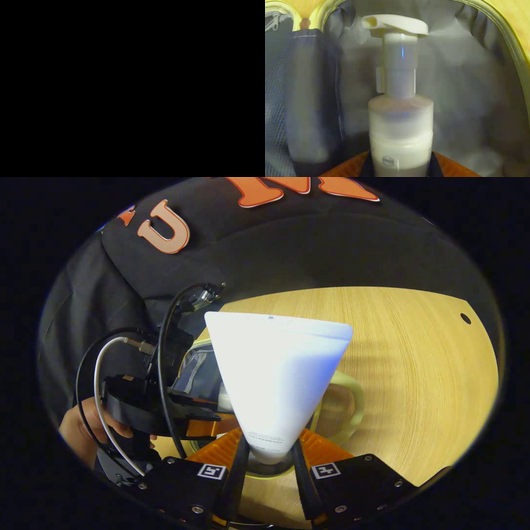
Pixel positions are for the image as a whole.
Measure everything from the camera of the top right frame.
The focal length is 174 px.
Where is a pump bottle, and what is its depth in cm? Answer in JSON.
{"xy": [398, 130], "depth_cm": 10.2}
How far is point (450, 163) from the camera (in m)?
0.119
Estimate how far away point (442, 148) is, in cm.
18.8
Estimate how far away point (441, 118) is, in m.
0.201
